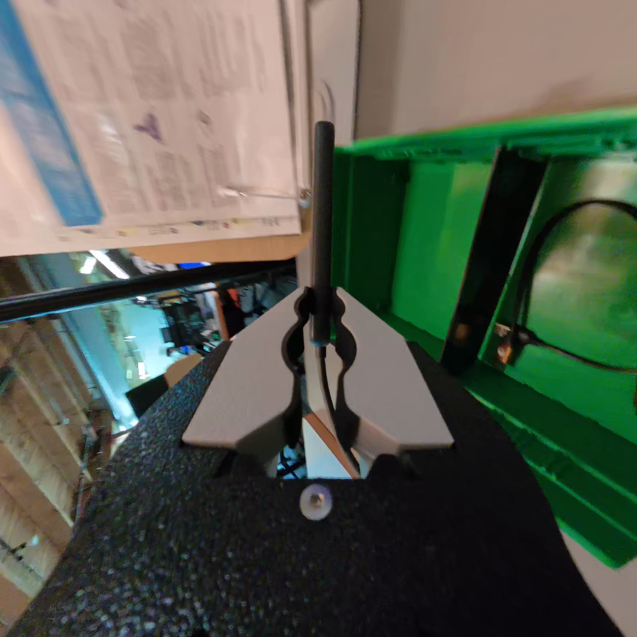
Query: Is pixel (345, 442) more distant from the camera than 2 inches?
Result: Yes.
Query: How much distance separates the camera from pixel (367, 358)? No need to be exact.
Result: 4 inches.
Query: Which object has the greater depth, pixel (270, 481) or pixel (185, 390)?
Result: Pixel (185, 390).
